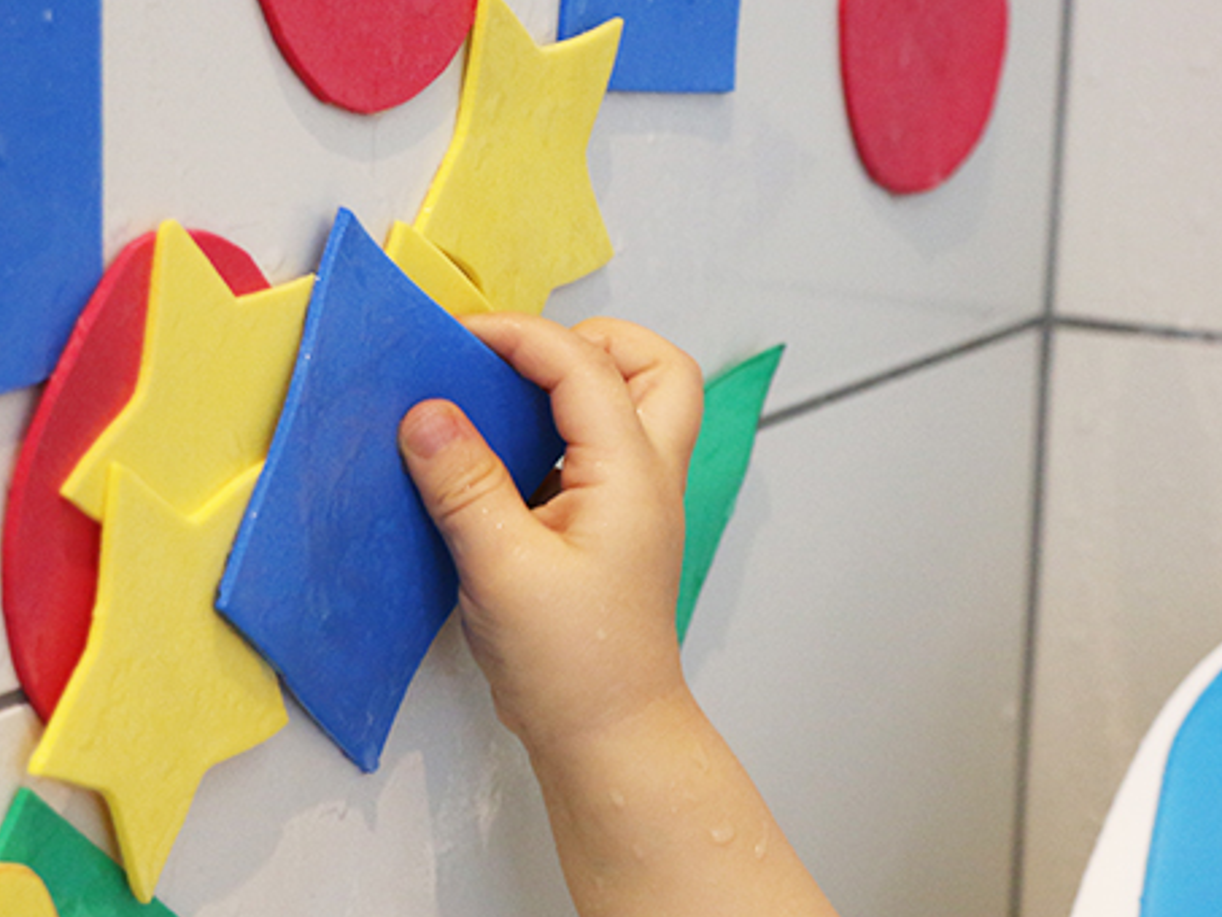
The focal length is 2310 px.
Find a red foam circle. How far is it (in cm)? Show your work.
Position in the image: (52, 457)
Edges: (25, 694), (149, 235)
Span in the image = √((149 − 25)² + (694 − 235)²) = 475 px
Actual span ≈ 7.7 cm
Distance from the camera = focal length × actual span ÷ span in the image = 2310 × 7.7 ÷ 475 = 37.4 cm
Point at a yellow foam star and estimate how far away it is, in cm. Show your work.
Position in the image: (160, 675)
Edges: (133, 891), (176, 513)
Span in the image = √((176 − 133)² + (891 − 513)²) = 380 px
Actual span ≈ 6.4 cm
Distance from the camera = focal length × actual span ÷ span in the image = 2310 × 6.4 ÷ 380 = 38.9 cm
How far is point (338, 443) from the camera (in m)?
0.417
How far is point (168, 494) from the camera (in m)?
0.388
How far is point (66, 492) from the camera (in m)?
0.370
